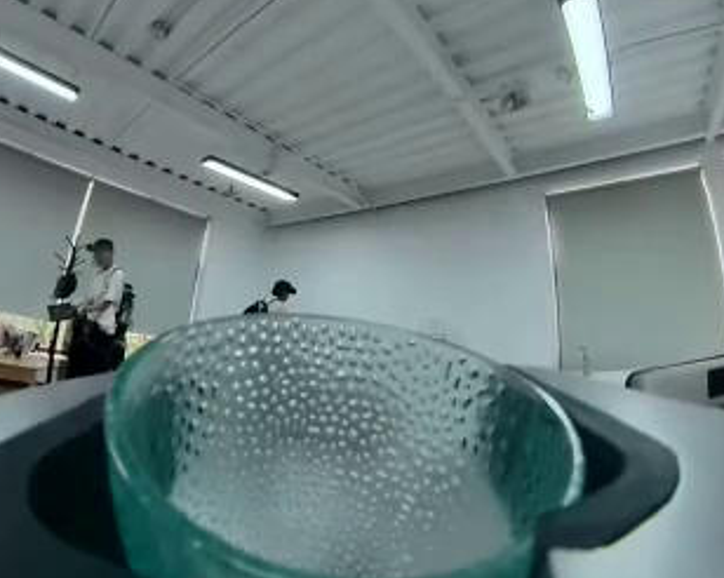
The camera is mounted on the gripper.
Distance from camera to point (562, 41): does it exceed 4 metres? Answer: no
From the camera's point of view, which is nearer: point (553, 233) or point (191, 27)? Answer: point (191, 27)
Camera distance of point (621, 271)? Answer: 3.03 metres
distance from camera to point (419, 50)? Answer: 1.74 metres
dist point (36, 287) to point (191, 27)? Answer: 3.36 metres
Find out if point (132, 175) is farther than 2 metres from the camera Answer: yes
